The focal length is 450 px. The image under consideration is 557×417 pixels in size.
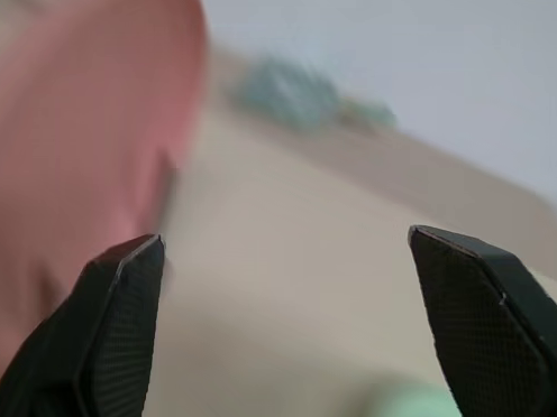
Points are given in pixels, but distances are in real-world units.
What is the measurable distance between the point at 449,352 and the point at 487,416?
0.047 ft

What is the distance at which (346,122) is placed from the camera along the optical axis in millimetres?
595

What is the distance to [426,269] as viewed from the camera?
9.8 cm

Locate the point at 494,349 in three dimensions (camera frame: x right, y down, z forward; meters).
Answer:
(0.033, 0.022, 0.070)

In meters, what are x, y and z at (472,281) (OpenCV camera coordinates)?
(0.033, 0.012, 0.077)

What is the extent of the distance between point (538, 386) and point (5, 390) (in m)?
0.071

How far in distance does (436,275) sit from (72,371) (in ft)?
0.231

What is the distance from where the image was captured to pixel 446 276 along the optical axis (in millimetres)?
87

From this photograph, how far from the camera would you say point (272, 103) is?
1.721 ft

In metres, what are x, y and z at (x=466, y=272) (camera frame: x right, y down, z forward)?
(0.032, 0.011, 0.079)

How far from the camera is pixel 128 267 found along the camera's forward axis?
0.247 feet

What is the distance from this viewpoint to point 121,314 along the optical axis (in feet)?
0.226

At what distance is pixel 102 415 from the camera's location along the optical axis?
6.0cm

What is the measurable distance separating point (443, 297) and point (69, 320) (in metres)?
0.068

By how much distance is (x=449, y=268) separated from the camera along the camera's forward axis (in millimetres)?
86

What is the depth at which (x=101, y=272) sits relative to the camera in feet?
0.235
